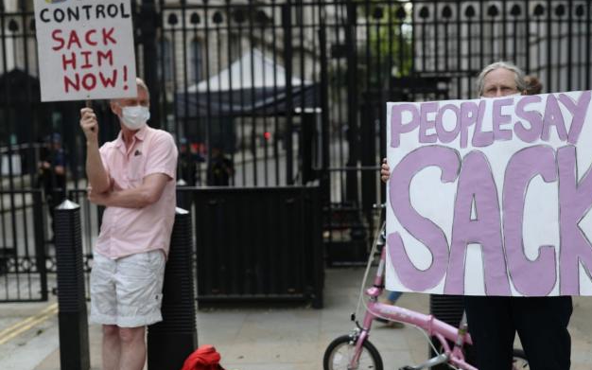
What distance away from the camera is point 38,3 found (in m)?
5.26

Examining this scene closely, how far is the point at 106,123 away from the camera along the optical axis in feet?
31.3

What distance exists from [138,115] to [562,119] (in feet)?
7.48

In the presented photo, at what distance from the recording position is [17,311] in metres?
8.94

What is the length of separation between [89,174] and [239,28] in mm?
4868

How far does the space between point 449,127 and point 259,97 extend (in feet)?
25.5

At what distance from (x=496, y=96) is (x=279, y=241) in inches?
174

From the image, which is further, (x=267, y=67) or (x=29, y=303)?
(x=267, y=67)

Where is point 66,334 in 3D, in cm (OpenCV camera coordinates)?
(-159, 104, 612)

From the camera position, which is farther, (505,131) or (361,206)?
(361,206)

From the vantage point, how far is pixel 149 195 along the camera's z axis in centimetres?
483

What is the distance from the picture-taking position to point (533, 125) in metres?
4.24

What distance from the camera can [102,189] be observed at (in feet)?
16.0

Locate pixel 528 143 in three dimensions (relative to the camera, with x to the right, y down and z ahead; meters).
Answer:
(1.11, -0.20, 4.25)

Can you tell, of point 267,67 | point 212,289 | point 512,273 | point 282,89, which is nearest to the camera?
point 512,273

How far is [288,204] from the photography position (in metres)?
8.37

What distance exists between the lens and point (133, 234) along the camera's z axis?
489cm

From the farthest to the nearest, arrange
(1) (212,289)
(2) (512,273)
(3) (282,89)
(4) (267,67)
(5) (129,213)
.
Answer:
(4) (267,67), (3) (282,89), (1) (212,289), (5) (129,213), (2) (512,273)

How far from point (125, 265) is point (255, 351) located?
2296 millimetres

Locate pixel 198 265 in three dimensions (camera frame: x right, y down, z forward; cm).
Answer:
(-95, 78, 852)

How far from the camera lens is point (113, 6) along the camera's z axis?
5.17 meters

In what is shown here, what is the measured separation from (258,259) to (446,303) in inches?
138
